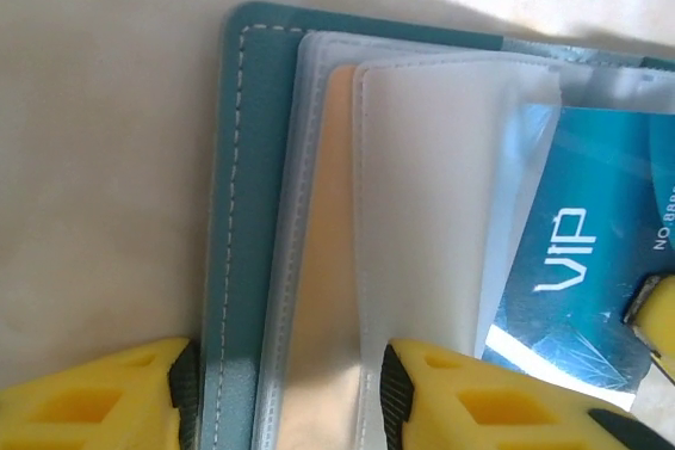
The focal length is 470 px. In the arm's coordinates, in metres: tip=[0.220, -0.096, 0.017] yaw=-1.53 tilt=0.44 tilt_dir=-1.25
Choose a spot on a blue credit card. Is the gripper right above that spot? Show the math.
Blue credit card: at (580, 244)
Going straight down, the gripper lands at: (286, 354)
Offset right in the image ≈ 0.067 m
Offset up in the image ≈ 0.017 m
Image right, in the arm's axes = (cos(yaw), sin(yaw)) = (cos(-1.53), sin(-1.53)) = (0.041, -0.999)
Image up, in the arm's axes = (-sin(yaw), cos(yaw)) = (0.999, 0.041)
Move = offset right * image right + offset up * image up = 0.067 * (0.041, -0.999) + 0.017 * (0.999, 0.041) = (0.020, -0.066) m
Goal = tip + move = (0.220, -0.096) + (0.020, -0.066) = (0.240, -0.162) m
Distance to move = sqrt(0.020^2 + (-0.066)^2) = 0.069 m
Lined up (within 0.02 m)? 0.069 >= 0.02, so no
